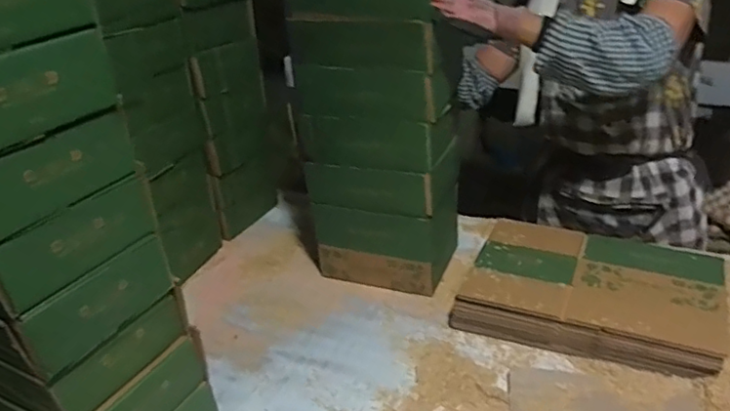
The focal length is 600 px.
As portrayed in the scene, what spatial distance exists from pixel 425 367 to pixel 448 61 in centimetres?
53.1

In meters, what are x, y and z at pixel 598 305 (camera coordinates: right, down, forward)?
(0.399, 0.170, 0.995)

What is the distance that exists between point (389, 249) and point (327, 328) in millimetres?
193

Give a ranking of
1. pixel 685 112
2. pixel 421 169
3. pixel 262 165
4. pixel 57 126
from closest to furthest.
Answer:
1. pixel 57 126
2. pixel 421 169
3. pixel 685 112
4. pixel 262 165

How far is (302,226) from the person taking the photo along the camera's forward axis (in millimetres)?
1476

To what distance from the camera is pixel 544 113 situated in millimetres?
1237

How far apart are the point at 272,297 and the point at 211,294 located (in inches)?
4.83

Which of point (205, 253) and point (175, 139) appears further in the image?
point (205, 253)

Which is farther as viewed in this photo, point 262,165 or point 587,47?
point 262,165

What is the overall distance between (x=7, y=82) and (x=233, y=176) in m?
0.769

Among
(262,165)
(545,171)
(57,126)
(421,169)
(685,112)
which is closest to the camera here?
(57,126)

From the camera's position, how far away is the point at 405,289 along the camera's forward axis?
117.4 cm

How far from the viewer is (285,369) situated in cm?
104.2

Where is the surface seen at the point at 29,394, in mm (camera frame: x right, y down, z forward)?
(-513, 290, 948)

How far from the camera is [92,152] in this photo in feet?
2.275

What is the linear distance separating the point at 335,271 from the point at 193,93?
1.510 ft

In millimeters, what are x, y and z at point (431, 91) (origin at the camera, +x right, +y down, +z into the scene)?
(112, -191, 992)

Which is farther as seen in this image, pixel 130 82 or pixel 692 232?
pixel 692 232

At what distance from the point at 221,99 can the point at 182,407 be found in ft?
2.093

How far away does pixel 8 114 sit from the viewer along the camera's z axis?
0.611m

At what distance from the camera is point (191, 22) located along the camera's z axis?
1.194 m

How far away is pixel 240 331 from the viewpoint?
114.0 centimetres

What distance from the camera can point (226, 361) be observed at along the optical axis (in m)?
1.070
